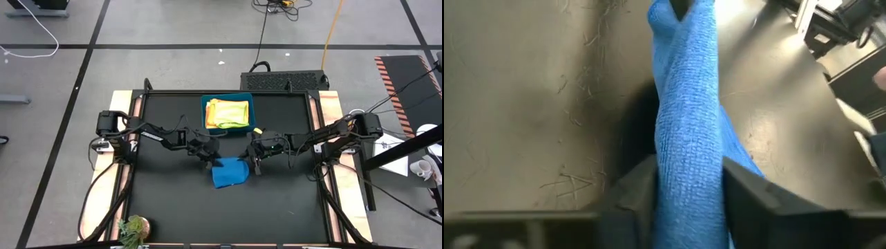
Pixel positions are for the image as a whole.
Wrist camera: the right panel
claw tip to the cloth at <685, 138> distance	1.1 inches.
